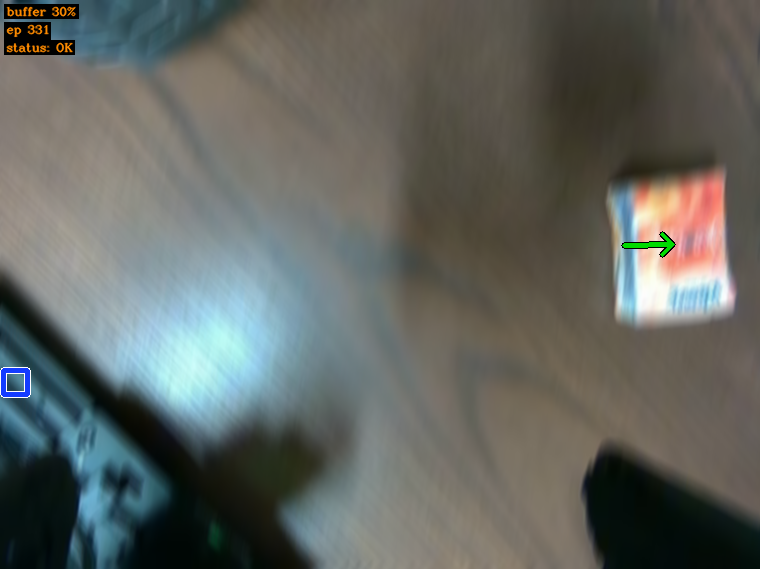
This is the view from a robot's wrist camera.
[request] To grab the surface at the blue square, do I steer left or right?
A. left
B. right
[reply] A
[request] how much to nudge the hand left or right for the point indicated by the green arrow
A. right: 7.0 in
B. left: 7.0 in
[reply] A
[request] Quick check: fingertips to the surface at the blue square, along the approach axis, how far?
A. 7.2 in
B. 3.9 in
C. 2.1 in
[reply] A
